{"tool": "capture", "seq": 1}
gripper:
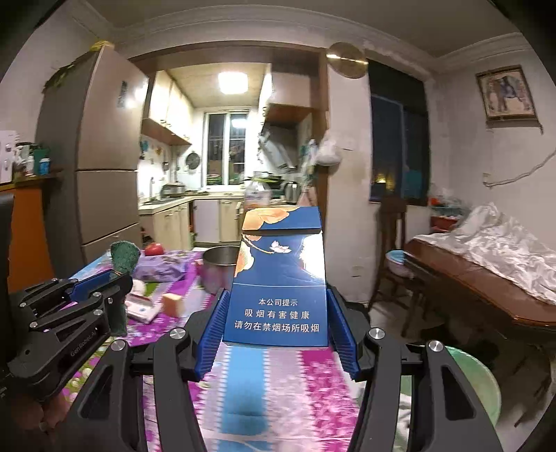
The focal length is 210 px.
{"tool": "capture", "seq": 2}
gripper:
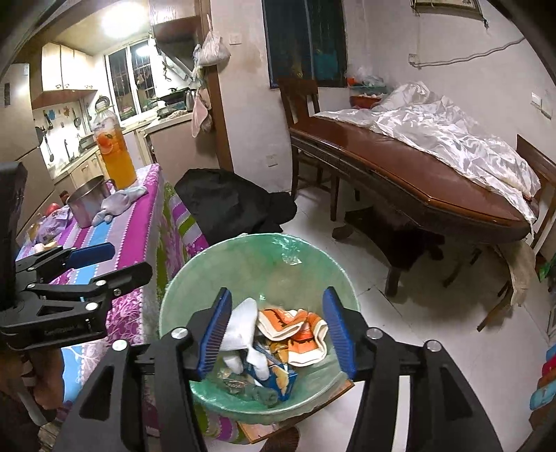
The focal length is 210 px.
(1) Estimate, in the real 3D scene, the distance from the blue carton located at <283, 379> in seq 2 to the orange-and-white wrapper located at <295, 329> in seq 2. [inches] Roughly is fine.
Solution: 3 in
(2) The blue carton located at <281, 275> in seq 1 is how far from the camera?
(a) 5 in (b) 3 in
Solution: (a) 5 in
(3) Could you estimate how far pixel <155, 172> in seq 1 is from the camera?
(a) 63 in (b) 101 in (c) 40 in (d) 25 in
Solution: (b) 101 in
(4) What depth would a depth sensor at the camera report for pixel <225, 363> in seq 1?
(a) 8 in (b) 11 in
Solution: (b) 11 in
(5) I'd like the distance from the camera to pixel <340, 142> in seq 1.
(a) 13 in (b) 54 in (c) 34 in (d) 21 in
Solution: (b) 54 in
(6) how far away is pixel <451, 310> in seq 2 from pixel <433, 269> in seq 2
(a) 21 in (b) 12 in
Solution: (b) 12 in
